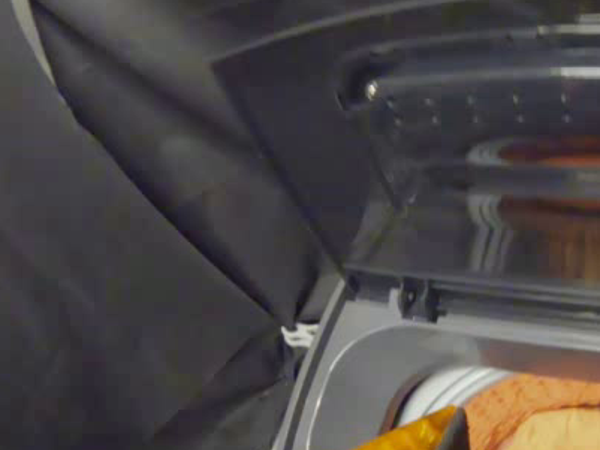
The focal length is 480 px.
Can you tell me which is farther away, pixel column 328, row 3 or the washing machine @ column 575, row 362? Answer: Pixel column 328, row 3
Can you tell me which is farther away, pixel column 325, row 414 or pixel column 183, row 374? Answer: Pixel column 183, row 374
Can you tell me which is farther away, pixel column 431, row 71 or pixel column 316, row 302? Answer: Pixel column 316, row 302
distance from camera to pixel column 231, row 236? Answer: 105.7 centimetres
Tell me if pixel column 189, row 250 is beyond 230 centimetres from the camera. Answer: No
